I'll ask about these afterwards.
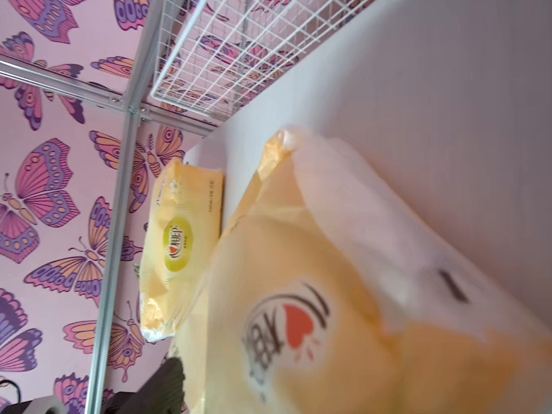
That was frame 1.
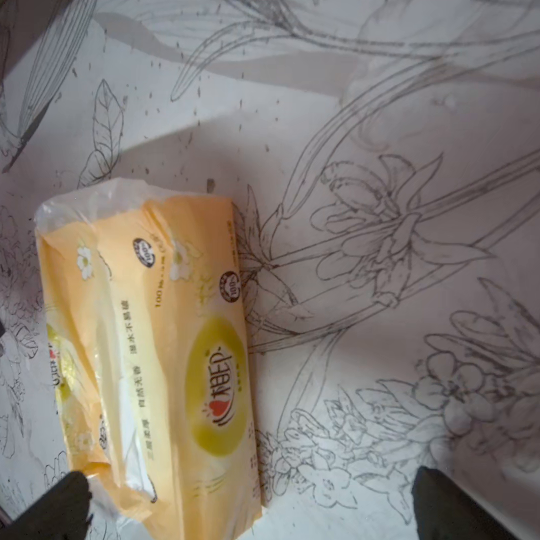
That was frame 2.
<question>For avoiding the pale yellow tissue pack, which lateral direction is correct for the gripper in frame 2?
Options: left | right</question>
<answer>right</answer>
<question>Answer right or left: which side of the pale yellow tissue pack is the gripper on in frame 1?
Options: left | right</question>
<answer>right</answer>
